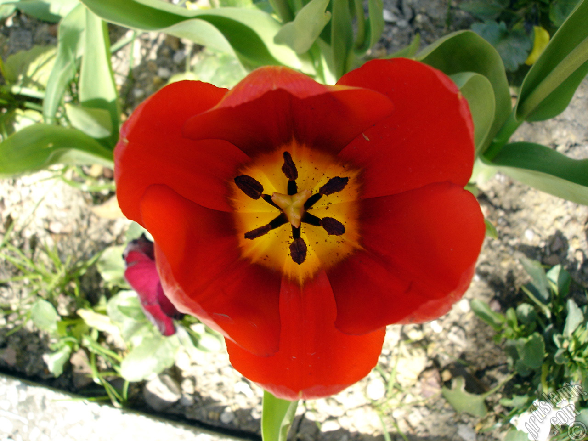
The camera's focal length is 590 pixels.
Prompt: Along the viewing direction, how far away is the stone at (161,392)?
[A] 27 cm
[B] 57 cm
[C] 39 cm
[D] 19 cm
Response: A

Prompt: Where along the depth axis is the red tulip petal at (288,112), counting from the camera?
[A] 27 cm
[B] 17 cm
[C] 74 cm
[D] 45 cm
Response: B

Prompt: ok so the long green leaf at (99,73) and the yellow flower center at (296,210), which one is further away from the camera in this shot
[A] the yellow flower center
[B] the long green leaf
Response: B

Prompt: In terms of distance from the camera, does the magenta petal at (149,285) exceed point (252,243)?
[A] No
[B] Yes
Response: B

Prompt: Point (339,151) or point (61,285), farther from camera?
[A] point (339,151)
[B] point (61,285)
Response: B

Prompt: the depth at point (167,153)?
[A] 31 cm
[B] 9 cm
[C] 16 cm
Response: C

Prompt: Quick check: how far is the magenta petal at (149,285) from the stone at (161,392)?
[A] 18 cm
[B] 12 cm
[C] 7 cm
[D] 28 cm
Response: C

